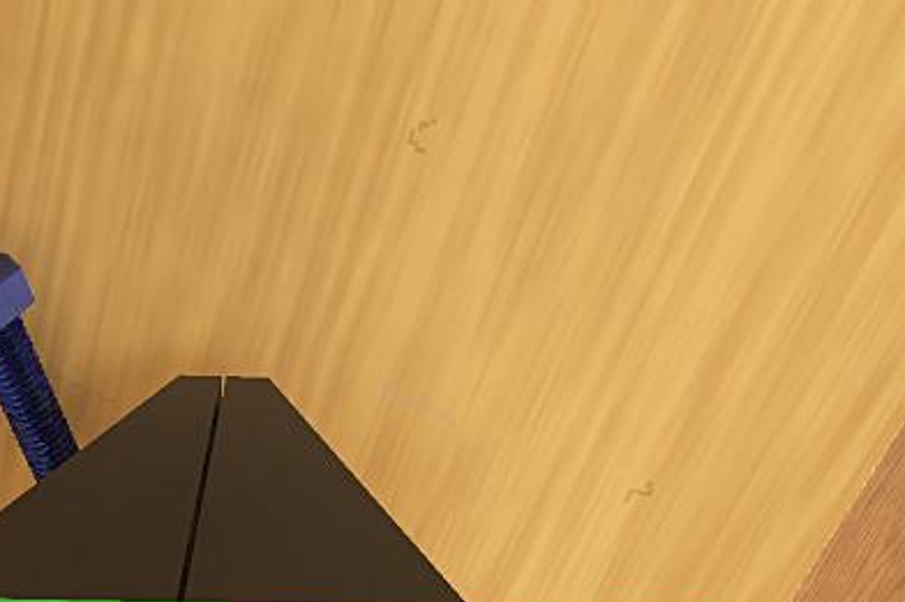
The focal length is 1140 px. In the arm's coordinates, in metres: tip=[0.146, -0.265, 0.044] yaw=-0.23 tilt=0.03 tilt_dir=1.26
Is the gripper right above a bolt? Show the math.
Bolt: at (5, 351)
Where the gripper would land: (233, 325)
Gap right in the picture: about -0.032 m
Gap up in the picture: about 0.000 m
Picture right, in the arm's axes = (cos(yaw), sin(yaw)) = (cos(-0.23), sin(-0.23)) = (0.974, -0.228)
Picture up, in the arm's axes = (-sin(yaw), cos(yaw)) = (0.228, 0.974)
Move = gap right * picture right + gap up * picture up = -0.032 * (0.974, -0.228) + 0.000 * (0.228, 0.974) = (-0.031, 0.007) m
New position = tip + move = (0.146, -0.265) + (-0.031, 0.007) = (0.115, -0.258) m
Distance to move = sqrt((-0.031)^2 + 0.007^2) = 0.032 m
Lined up (within 0.02 m)? 0.032 >= 0.02, so no
